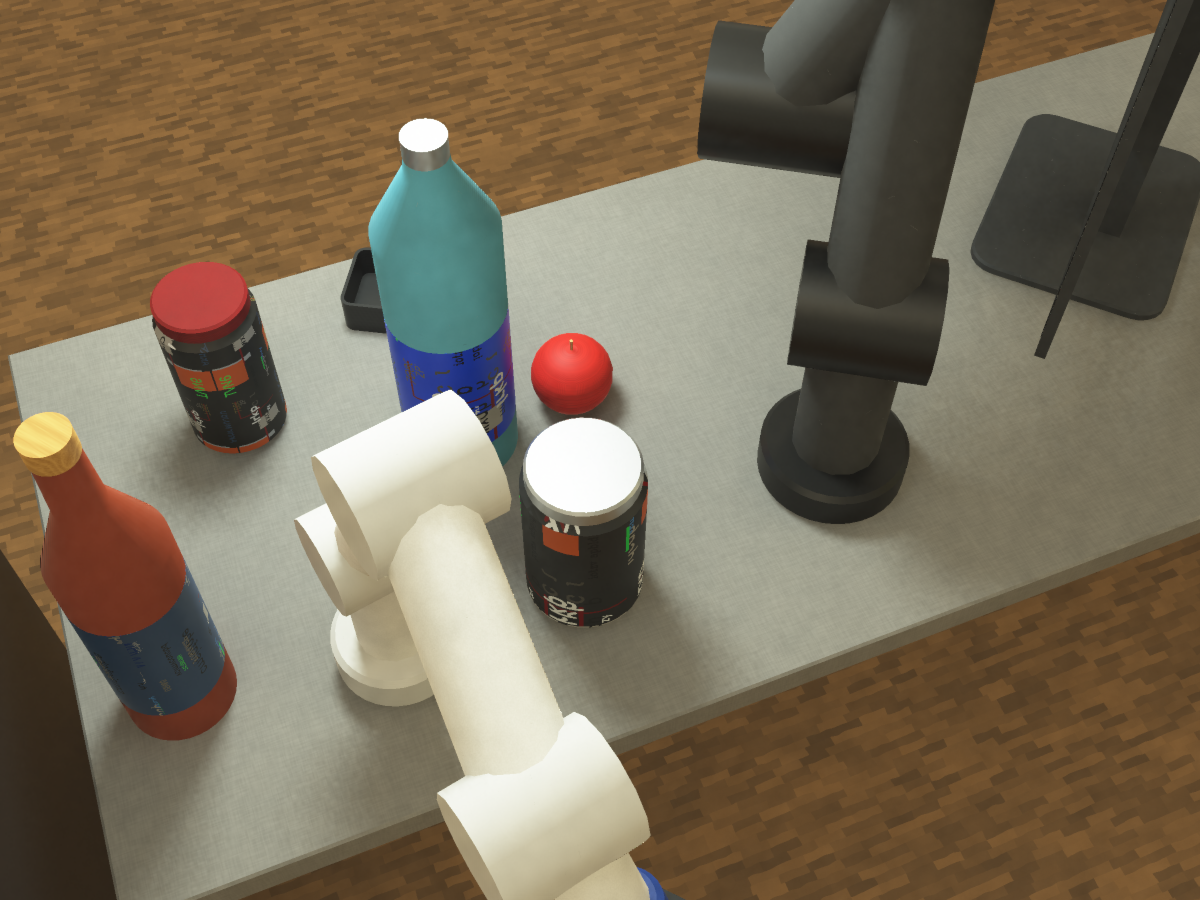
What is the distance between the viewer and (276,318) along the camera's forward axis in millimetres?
1168

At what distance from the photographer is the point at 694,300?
3.876 feet

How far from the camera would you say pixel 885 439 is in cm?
105.2

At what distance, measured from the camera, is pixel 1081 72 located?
4.461 ft

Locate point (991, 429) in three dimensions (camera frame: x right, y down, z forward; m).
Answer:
(0.313, -0.016, 1.102)

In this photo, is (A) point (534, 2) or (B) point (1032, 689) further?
(A) point (534, 2)

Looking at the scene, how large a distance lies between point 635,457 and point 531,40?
1.60 metres

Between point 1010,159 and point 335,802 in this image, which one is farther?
point 1010,159

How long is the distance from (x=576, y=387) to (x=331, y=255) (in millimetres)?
1073

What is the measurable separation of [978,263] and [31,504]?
123.3 centimetres

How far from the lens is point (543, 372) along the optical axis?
1071mm

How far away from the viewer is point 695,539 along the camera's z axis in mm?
1040

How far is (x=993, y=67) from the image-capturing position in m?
2.30

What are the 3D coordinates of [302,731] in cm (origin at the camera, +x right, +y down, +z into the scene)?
(-20.5, 19.4, 94.8)

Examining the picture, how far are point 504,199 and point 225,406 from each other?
114.3 centimetres

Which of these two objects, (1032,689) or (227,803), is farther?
(1032,689)

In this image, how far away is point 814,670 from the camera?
0.99m
